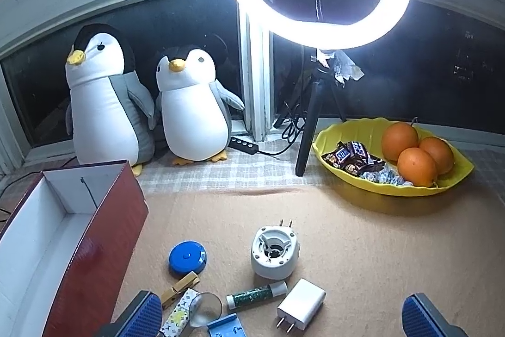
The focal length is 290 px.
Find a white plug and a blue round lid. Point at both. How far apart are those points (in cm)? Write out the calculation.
White plug: pixel (304, 300), depth ≈ 30.1 cm
Blue round lid: pixel (188, 257), depth ≈ 35.1 cm
Difference across the image ≈ 14.9 cm
Depth difference = 35.1 - 30.1 = 5.0 cm
Distance = √(difference across the image² + depth difference²) = √(14.9² + 5.0²) = 15.7 cm
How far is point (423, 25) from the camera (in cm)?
44.0
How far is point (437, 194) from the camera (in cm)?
46.0
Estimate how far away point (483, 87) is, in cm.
52.7
